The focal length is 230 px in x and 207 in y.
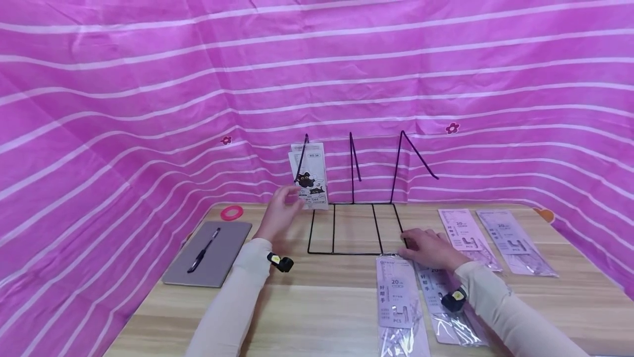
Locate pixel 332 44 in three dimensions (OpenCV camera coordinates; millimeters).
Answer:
(25, -314, 486)

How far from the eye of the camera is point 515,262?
20.85 inches

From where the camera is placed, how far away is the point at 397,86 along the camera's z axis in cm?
52.0

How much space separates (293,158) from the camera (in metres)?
0.549

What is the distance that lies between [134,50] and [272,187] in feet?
1.534

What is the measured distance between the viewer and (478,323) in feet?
1.390

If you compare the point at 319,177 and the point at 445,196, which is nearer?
the point at 319,177

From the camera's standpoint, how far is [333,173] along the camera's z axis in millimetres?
681

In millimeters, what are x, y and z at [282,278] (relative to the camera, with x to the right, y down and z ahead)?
(-87, 258, 536)

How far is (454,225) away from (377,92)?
44.8 centimetres

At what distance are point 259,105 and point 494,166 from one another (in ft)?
2.080

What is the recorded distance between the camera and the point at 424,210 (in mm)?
706

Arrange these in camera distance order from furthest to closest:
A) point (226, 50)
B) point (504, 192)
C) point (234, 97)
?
1. point (504, 192)
2. point (234, 97)
3. point (226, 50)

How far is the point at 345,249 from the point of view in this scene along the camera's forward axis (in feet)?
1.959

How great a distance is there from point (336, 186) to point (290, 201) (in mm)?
160

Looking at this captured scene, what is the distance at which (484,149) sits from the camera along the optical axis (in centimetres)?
59.0

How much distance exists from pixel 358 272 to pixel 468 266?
225 millimetres

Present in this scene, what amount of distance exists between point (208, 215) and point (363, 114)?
0.579 m

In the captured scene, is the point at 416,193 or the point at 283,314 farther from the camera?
the point at 416,193

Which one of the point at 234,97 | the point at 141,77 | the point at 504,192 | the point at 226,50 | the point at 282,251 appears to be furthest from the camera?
the point at 504,192

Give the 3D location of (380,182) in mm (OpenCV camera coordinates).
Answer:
(180, 13, 689)

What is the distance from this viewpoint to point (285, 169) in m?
0.648

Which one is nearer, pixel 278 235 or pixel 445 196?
pixel 278 235
